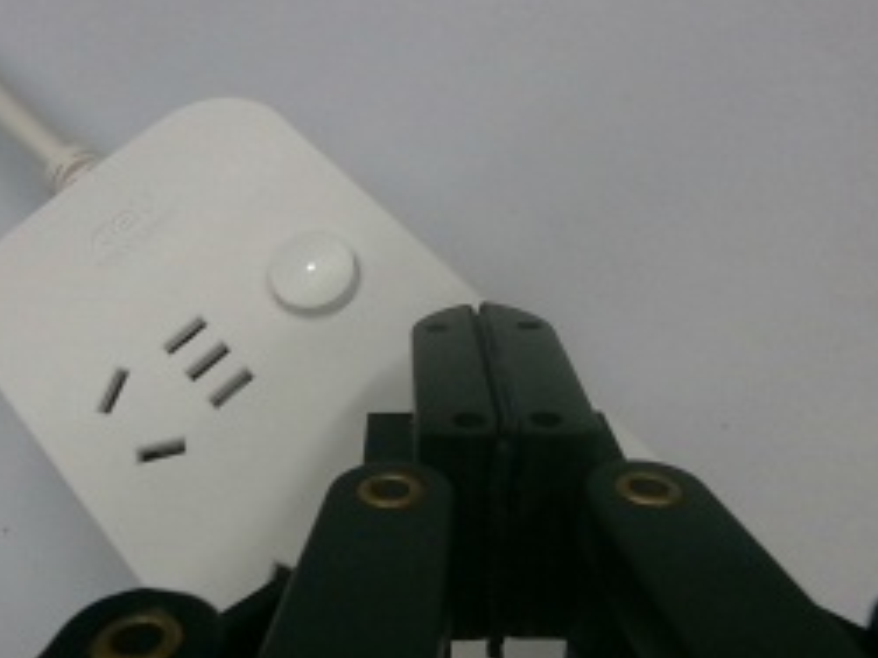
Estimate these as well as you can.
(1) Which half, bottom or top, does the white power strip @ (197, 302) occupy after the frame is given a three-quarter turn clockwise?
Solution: Bottom
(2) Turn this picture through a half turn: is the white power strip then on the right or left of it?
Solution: Right
